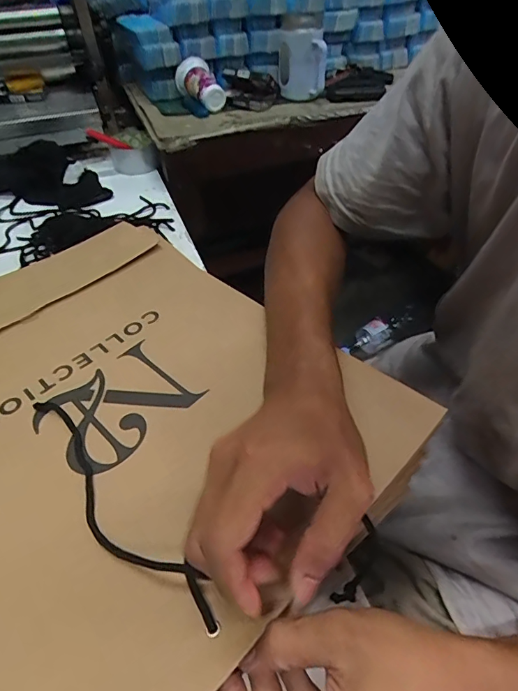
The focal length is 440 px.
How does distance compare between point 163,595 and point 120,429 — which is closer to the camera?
point 163,595

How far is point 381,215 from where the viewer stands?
36.9 centimetres

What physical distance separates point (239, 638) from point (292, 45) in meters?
0.89

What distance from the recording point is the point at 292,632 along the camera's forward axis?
0.720 feet

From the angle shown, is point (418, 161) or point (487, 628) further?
point (487, 628)

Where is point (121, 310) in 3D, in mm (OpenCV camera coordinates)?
(-138, -36, 444)

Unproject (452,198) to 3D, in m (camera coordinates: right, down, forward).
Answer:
(0.149, -0.113, 0.339)

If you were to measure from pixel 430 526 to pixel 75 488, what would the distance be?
1.066 feet

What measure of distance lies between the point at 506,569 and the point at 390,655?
0.769 feet

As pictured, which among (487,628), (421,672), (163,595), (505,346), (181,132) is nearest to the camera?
(421,672)

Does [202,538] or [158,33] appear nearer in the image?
[202,538]

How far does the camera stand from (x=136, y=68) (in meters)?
0.86

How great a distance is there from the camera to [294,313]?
31.9cm

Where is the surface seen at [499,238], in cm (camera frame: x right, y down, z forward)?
(15.3, -6.8, 28.0)

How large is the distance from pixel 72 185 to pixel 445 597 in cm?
77.6

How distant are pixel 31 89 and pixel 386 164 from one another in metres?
0.74

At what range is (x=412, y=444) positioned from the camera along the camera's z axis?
31.5cm

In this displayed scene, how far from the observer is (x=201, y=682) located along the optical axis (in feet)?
0.72

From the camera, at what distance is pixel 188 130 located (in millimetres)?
729

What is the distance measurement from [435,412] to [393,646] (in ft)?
0.55

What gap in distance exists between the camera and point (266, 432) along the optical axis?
9.16 inches

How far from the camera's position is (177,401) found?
363mm

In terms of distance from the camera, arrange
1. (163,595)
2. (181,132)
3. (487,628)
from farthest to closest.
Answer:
(181,132) → (487,628) → (163,595)
